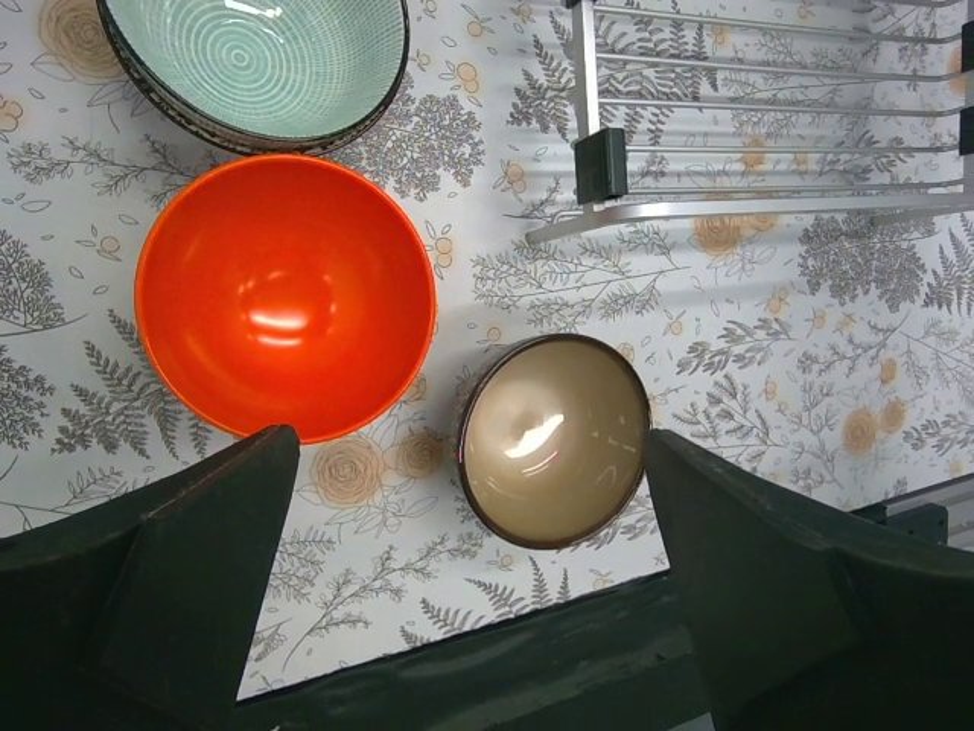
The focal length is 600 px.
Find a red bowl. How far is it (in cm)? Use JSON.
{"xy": [285, 297], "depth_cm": 27.9}
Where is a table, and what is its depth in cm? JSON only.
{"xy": [761, 383], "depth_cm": 43.0}
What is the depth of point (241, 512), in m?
0.12
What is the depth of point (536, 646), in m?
0.38
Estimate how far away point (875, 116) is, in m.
0.45
